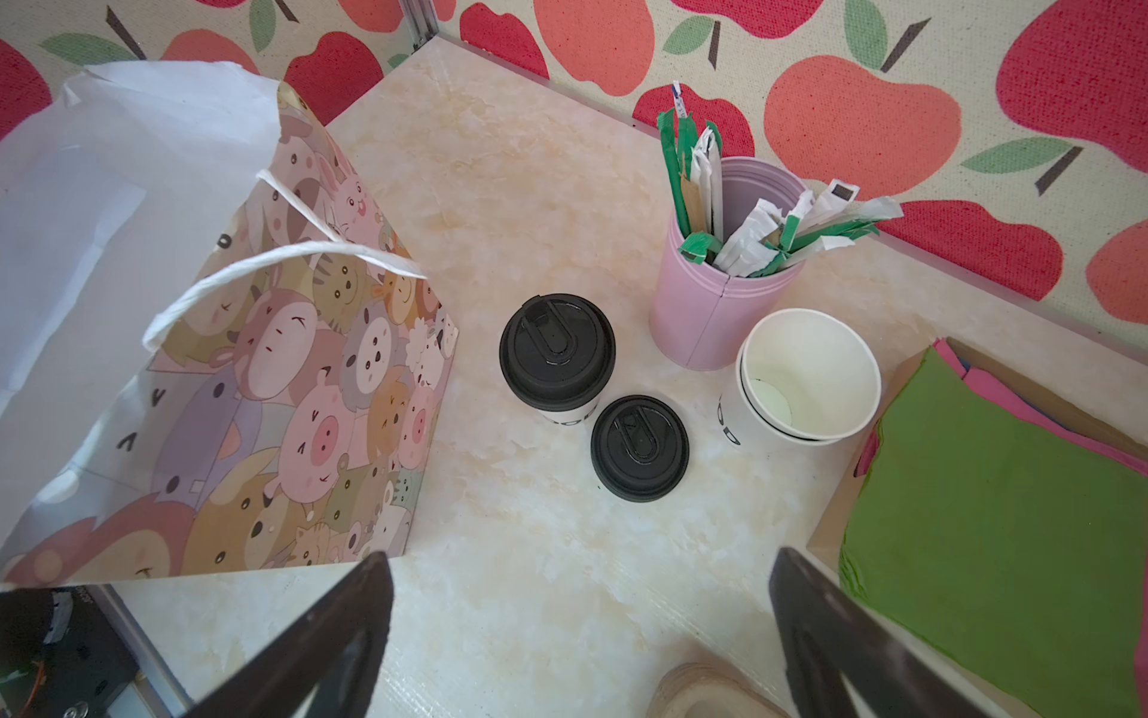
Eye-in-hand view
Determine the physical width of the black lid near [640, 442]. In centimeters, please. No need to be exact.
9 centimeters.
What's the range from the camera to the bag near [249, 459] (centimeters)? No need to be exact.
18 centimeters.
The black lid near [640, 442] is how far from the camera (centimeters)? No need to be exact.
36 centimeters.
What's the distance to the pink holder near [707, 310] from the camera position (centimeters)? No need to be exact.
31 centimeters.
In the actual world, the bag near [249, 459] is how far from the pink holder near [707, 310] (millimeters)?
287 millimeters.
